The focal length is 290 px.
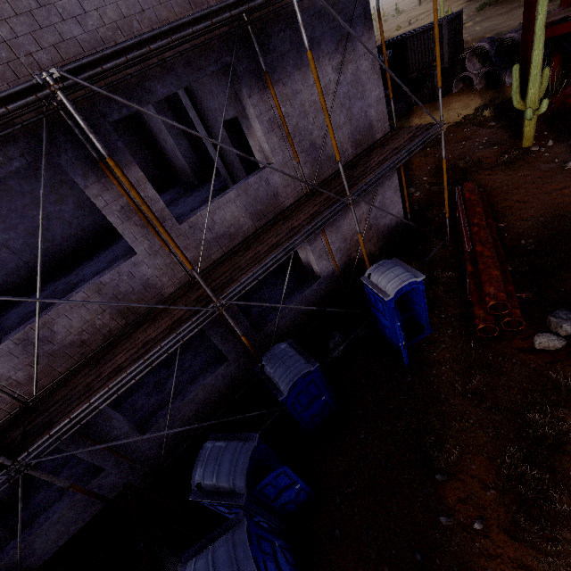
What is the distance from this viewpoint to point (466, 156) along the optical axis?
14789 millimetres

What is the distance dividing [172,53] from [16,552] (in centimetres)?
1146

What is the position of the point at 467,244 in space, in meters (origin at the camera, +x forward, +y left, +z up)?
(7.67, -4.88, 1.09)

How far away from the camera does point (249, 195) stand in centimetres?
725

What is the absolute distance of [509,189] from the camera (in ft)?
38.3

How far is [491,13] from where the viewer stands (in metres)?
57.8

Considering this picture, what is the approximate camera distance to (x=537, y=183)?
11312 mm

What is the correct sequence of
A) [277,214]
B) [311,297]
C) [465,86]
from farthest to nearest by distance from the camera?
[465,86], [311,297], [277,214]

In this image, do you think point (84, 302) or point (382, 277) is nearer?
point (84, 302)

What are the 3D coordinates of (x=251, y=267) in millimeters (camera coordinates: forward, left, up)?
(6238, 751, 400)

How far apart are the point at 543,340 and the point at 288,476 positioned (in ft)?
21.9

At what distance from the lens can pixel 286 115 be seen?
23.5ft

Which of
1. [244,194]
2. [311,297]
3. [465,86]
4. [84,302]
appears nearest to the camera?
[84,302]

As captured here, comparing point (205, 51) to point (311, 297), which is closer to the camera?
point (205, 51)

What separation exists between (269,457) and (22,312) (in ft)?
31.7

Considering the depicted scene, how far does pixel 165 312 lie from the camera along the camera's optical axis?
6.19 metres

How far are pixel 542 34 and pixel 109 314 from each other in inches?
699

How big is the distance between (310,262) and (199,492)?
6.76 meters

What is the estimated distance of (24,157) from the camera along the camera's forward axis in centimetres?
473

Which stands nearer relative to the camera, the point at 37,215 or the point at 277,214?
the point at 277,214

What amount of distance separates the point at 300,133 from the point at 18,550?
39.1 feet

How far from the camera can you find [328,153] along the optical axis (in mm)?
8281

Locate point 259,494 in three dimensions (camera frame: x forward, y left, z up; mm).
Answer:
(5223, 481, -3827)
